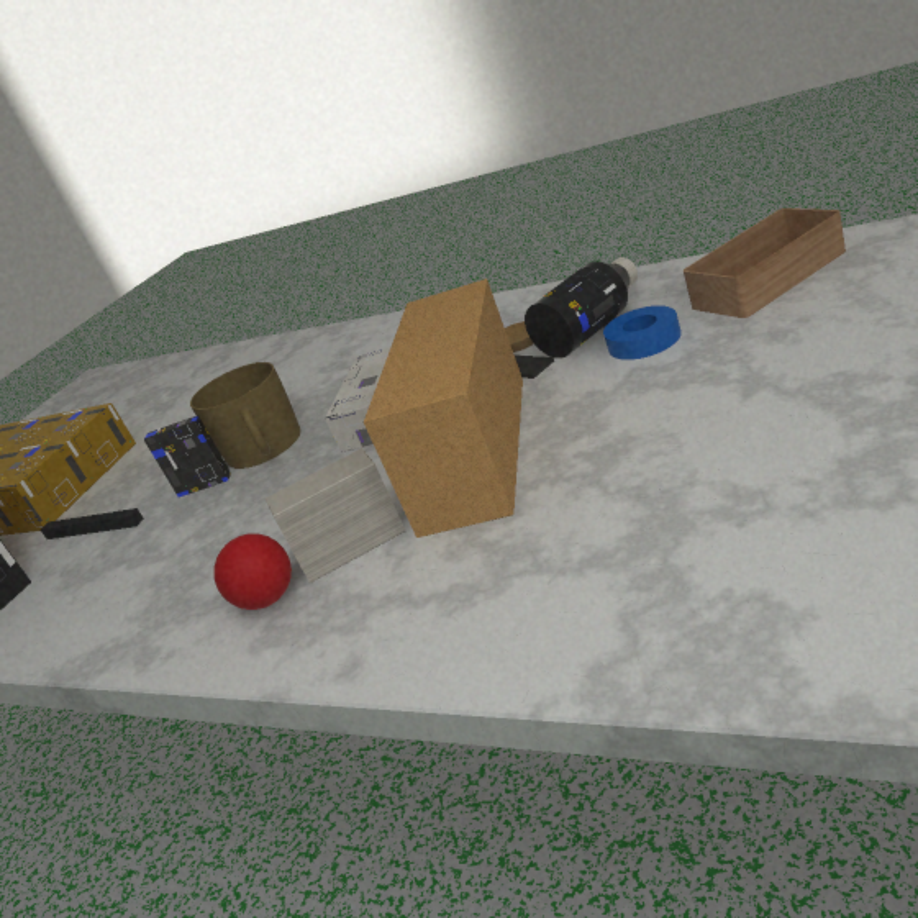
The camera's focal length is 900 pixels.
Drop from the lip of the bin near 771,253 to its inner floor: 0.037 m
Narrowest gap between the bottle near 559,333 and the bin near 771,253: 0.059 m
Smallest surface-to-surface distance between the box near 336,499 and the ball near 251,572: 0.004 m
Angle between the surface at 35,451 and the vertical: 90 deg
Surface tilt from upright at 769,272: 0 deg
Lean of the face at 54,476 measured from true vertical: 0 deg
